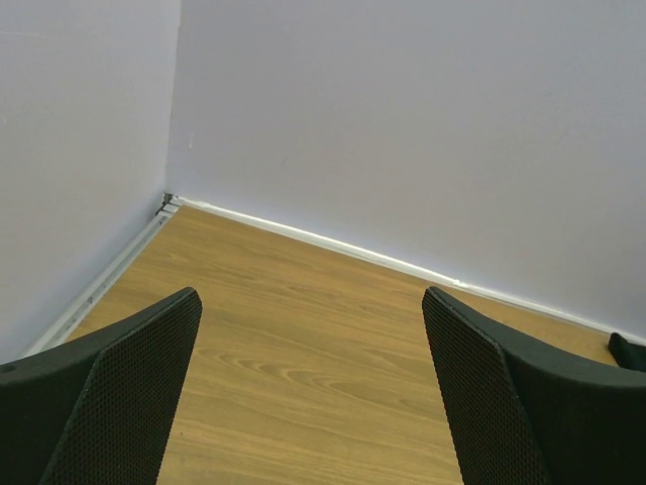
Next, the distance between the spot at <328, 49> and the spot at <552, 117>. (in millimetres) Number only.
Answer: 383
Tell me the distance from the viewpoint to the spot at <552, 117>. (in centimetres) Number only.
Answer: 64.5
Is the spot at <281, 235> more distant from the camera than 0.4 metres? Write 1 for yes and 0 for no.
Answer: 1
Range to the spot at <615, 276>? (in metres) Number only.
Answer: 0.800
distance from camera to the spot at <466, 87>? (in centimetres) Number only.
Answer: 63.0
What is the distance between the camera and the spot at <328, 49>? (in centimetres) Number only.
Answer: 61.6
